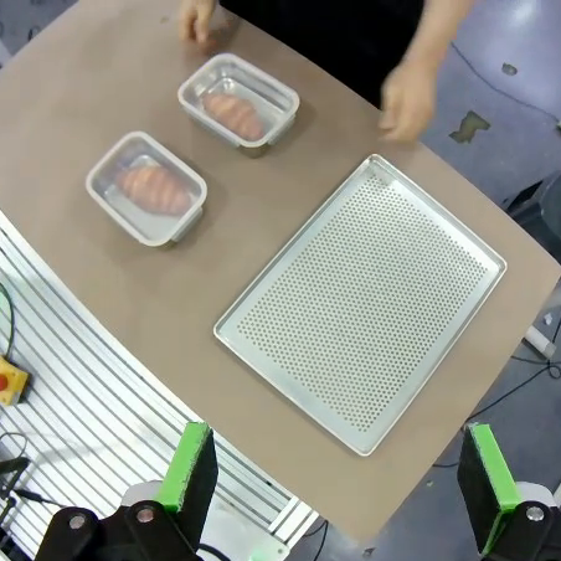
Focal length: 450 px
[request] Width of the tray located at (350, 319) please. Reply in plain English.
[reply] About 16.0 inches.
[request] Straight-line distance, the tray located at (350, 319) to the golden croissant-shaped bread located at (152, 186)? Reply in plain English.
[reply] Close to 15.0 inches.
